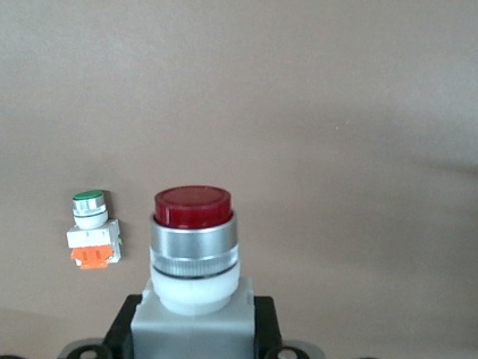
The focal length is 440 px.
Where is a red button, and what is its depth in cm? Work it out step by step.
Position in the image: (189, 207)
Edge pixels: (156, 207), (231, 207)
Size in the image = 231 - 156 = 75 px
Actual size: about 2.3 cm
Distance from the camera = focal length * actual size / size in the image = 440 * 2.3 / 75 = 13.5 cm
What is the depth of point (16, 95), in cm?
37.6
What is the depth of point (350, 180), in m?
0.380
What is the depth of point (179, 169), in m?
0.384
